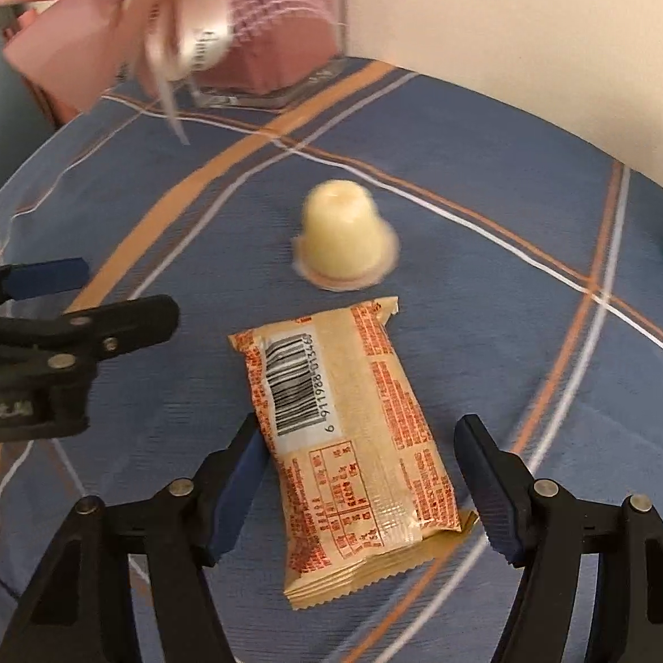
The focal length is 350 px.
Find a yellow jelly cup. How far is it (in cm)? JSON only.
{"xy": [344, 236], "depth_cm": 13.5}
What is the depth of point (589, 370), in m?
0.128
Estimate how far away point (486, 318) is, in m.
0.142
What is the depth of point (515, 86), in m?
0.217
